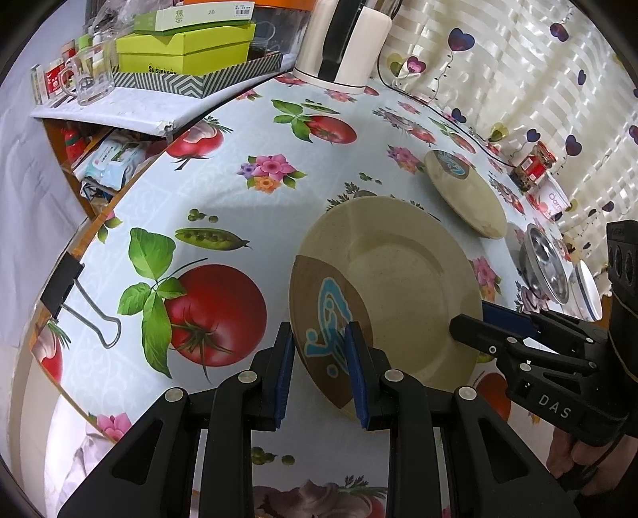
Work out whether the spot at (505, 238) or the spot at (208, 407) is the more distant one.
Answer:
the spot at (505, 238)
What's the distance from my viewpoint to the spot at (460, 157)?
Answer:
about 35.1 cm
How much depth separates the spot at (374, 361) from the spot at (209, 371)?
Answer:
about 3.5 cm
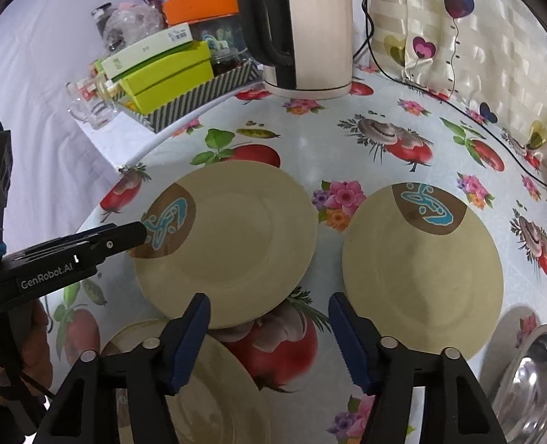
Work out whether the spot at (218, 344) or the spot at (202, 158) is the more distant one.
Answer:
the spot at (202, 158)
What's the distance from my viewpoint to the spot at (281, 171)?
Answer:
about 19.2 cm
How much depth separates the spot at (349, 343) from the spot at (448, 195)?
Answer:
about 8.8 cm
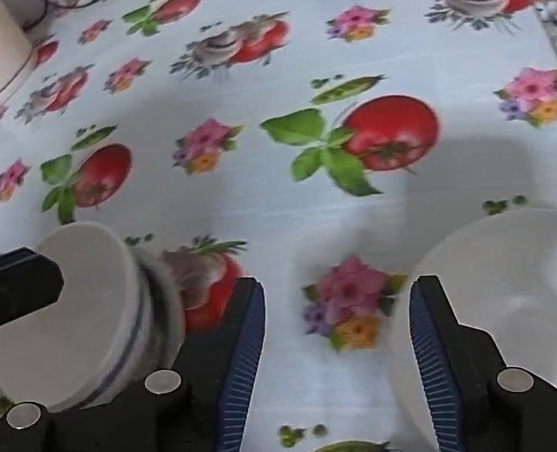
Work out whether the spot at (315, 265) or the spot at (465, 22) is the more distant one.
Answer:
the spot at (465, 22)
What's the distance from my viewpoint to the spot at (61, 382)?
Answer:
about 20.3 cm
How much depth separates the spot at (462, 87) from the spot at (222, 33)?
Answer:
about 14.3 cm
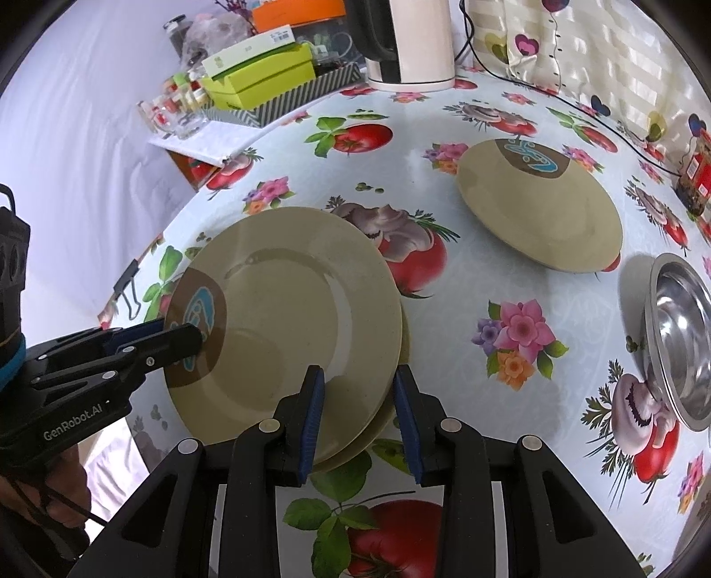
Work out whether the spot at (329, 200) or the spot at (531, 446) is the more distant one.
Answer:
the spot at (329, 200)
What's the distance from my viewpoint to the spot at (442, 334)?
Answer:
about 14.8 cm
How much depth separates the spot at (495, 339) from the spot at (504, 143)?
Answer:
about 5.1 cm
